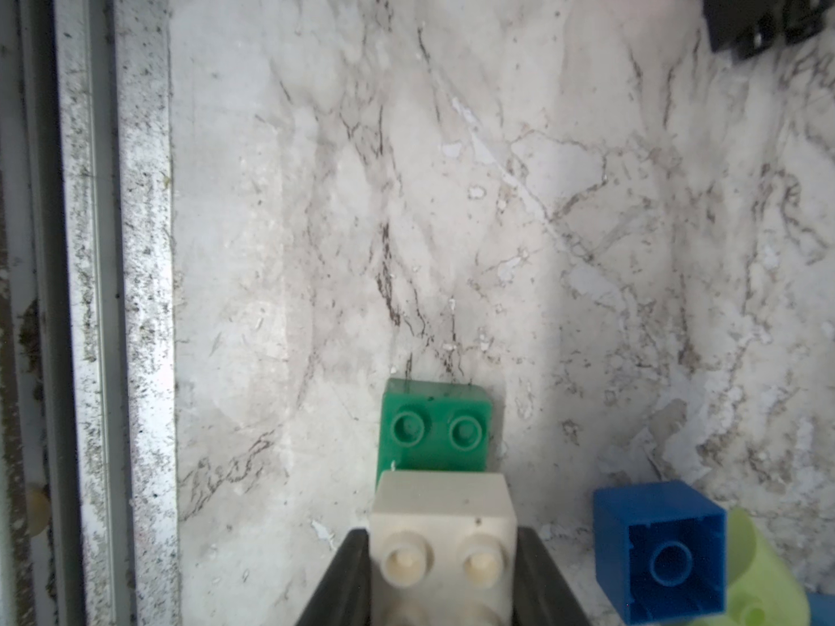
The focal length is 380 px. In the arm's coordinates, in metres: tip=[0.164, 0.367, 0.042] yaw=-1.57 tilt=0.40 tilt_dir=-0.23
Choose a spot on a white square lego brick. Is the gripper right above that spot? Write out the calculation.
White square lego brick: at (443, 579)
Where the gripper would land: (433, 554)
Offset right in the picture ≈ 0.001 m
Offset up in the picture ≈ 0.003 m
Picture right, in the arm's axes = (cos(yaw), sin(yaw)) = (cos(-1.57), sin(-1.57)) = (0.001, -1.000)
Picture up, in the arm's axes = (-sin(yaw), cos(yaw)) = (1.000, 0.001)
Move = offset right * picture right + offset up * picture up = 0.001 * (0.001, -1.000) + 0.003 * (1.000, 0.001) = (0.003, -0.001) m
Target = tip + move = (0.164, 0.367) + (0.003, -0.001) = (0.167, 0.366) m
Distance to move = sqrt(0.003^2 + (-0.001)^2) = 0.003 m
Lined up (within 0.02 m)? 0.003 < 0.02, so yes
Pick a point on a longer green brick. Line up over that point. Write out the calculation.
Longer green brick: at (435, 429)
Where the gripper would land: (433, 554)
Offset right in the picture ≈ 0.002 m
Offset up in the picture ≈ 0.024 m
Picture right, in the arm's axes = (cos(yaw), sin(yaw)) = (cos(-1.57), sin(-1.57)) = (0.001, -1.000)
Picture up, in the arm's axes = (-sin(yaw), cos(yaw)) = (1.000, 0.001)
Move = offset right * picture right + offset up * picture up = 0.002 * (0.001, -1.000) + 0.024 * (1.000, 0.001) = (0.024, -0.002) m
Target = tip + move = (0.164, 0.367) + (0.024, -0.002) = (0.188, 0.365) m
Distance to move = sqrt(0.024^2 + (-0.002)^2) = 0.024 m
Lined up already (within 0.02 m)? 0.024 >= 0.02, so no
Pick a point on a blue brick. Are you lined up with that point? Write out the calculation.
Blue brick: at (658, 550)
Where the gripper would land: (433, 554)
Offset right in the picture ≈ 0.069 m
Offset up in the picture ≈ -0.010 m
Picture right, in the arm's axes = (cos(yaw), sin(yaw)) = (cos(-1.57), sin(-1.57)) = (0.001, -1.000)
Picture up, in the arm's axes = (-sin(yaw), cos(yaw)) = (1.000, 0.001)
Move = offset right * picture right + offset up * picture up = 0.069 * (0.001, -1.000) + (-0.010) * (1.000, 0.001) = (-0.010, -0.069) m
Target = tip + move = (0.164, 0.367) + (-0.010, -0.069) = (0.154, 0.298) m
Distance to move = sqrt((-0.010)^2 + (-0.069)^2) = 0.070 m
Lined up (within 0.02 m)? 0.070 >= 0.02, so no
